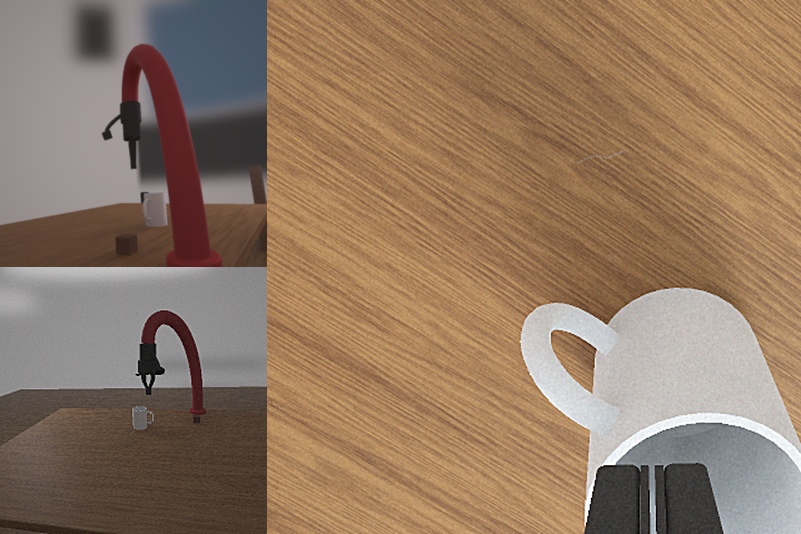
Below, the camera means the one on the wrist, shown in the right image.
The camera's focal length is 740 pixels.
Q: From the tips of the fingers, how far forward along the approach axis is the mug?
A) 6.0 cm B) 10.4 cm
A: B
